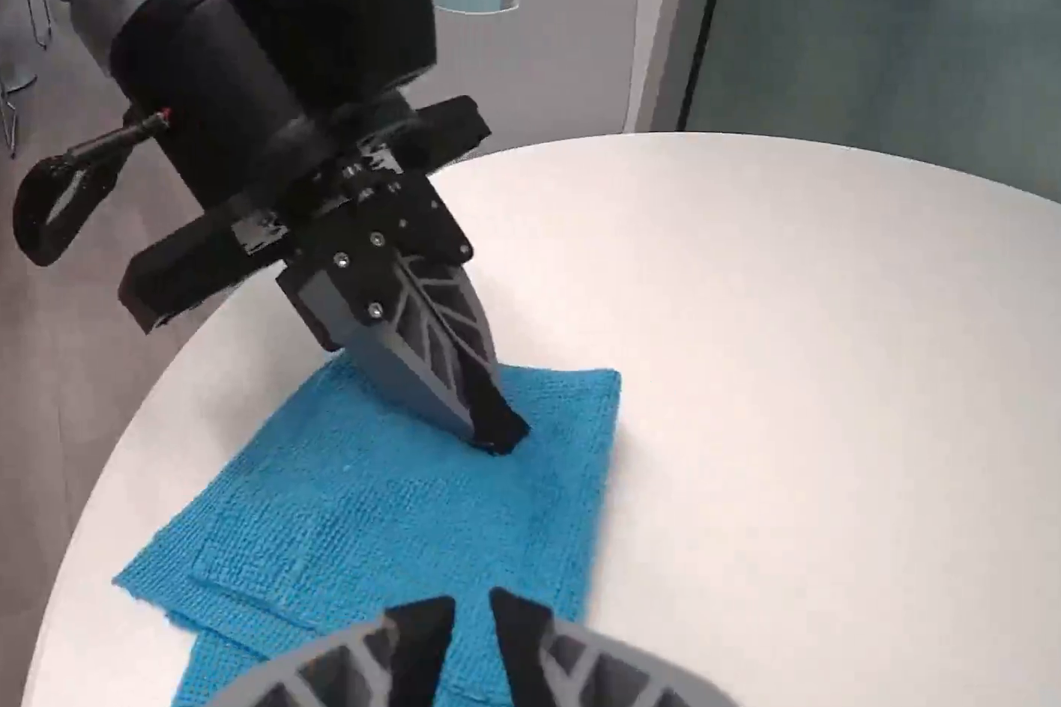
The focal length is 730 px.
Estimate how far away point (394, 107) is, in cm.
22.3
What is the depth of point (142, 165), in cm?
230.8
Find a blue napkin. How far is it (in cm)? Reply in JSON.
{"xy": [352, 510], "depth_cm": 22.8}
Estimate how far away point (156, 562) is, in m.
0.210
